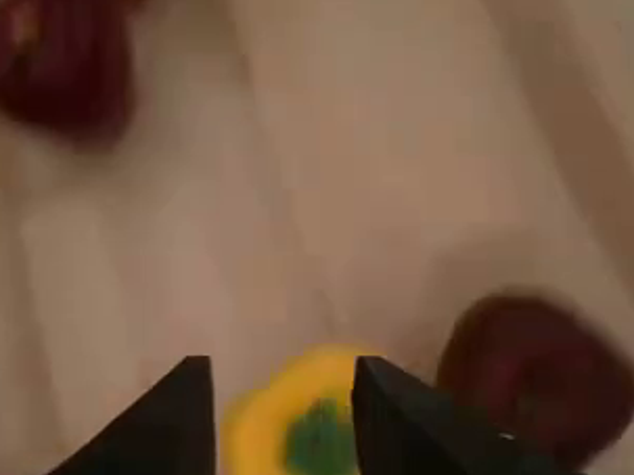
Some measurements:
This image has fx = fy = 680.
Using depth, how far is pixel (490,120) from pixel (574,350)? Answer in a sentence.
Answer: As the crow flies, pixel (490,120) to pixel (574,350) is 127 millimeters.
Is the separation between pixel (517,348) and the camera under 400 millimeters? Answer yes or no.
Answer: Yes.
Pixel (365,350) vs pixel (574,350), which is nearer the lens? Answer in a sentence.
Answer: The nearer to the camera, of pixel (365,350) and pixel (574,350), is pixel (574,350).
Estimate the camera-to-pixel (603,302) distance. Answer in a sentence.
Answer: From the viewpoint of this photo, pixel (603,302) is 296 millimeters away.
